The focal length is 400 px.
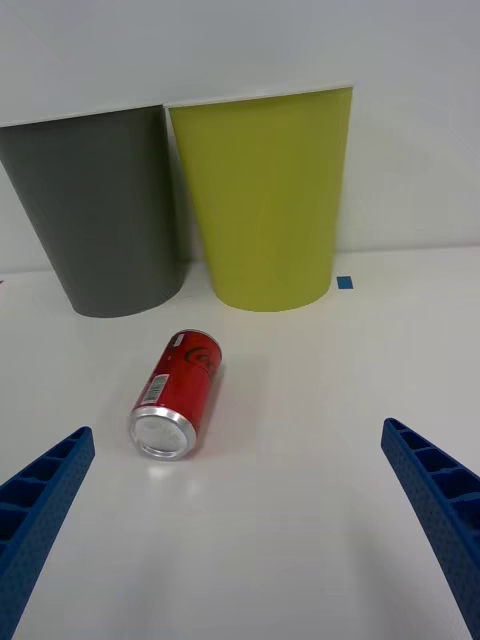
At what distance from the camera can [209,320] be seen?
1.557ft

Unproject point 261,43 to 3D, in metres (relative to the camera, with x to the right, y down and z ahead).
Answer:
(0.032, -0.347, 0.482)

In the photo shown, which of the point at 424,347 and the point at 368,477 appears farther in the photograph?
the point at 424,347

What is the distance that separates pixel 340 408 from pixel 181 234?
15.58 inches

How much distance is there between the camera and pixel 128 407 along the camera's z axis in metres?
0.355

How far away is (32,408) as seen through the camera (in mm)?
366

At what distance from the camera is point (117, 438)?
0.323 metres

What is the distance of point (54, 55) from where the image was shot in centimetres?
50.6

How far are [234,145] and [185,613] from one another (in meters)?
0.359

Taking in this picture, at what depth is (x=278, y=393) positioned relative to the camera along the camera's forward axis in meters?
0.352

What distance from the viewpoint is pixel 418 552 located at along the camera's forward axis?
0.734ft

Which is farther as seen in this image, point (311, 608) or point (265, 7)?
point (265, 7)

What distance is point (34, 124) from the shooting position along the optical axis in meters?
0.365

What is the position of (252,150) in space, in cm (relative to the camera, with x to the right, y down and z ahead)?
(1.5, -16.1, 36.4)

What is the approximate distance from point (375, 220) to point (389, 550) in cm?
47.5

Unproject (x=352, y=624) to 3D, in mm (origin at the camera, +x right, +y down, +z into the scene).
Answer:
(59, 153, 197)

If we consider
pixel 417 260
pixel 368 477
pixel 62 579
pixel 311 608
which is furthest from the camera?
pixel 417 260

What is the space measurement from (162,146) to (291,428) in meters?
0.337

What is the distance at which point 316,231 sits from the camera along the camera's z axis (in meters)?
0.431

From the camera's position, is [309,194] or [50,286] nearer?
[309,194]

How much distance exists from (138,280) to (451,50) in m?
0.470

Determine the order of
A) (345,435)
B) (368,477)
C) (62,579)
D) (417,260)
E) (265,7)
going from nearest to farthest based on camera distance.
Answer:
(62,579), (368,477), (345,435), (265,7), (417,260)

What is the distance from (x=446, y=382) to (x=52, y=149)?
42.7 cm
